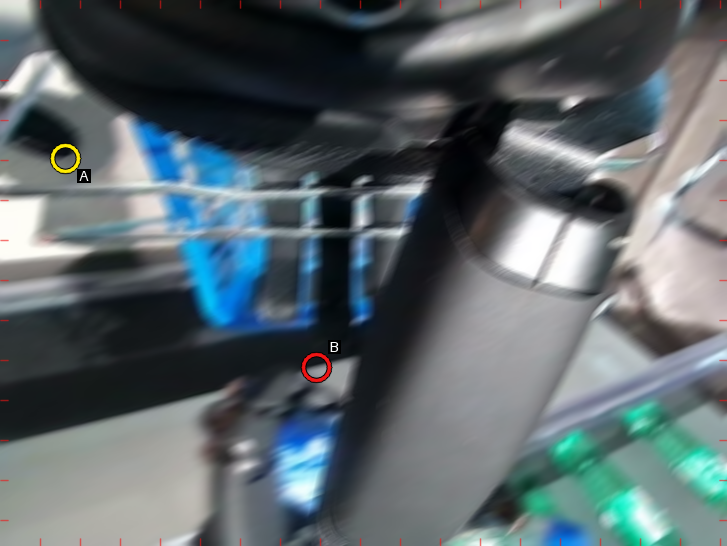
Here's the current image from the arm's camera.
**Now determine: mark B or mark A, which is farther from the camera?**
mark B

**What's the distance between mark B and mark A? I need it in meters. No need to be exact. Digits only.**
0.62

